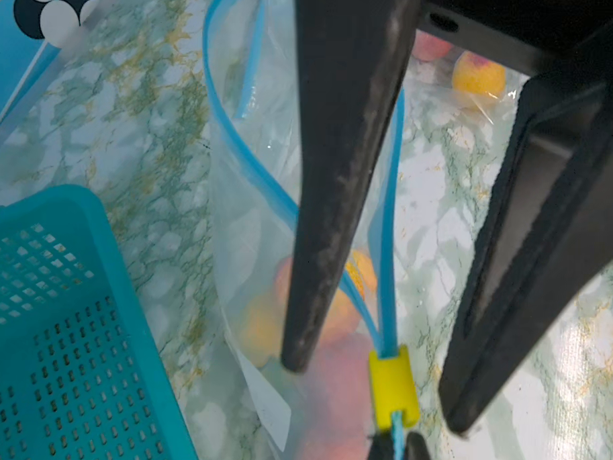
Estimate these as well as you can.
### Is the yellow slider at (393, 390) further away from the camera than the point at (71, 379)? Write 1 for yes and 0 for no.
0

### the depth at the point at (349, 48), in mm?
64 mm.

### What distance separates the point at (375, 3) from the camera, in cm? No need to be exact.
6 cm.

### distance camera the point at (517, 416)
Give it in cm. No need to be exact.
38 cm.

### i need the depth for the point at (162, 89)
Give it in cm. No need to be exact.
58 cm.

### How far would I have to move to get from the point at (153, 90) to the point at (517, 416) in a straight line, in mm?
522 mm.

